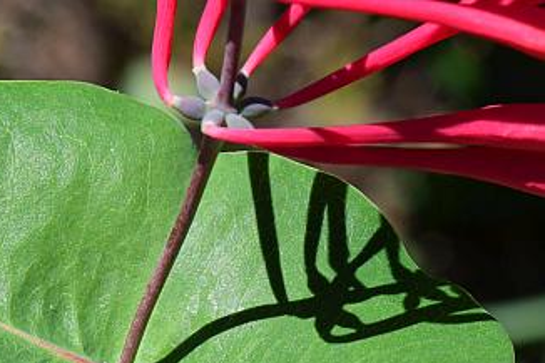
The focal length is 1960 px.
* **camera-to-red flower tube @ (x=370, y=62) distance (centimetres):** 22
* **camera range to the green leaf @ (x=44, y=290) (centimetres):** 25
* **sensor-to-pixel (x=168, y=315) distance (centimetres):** 25
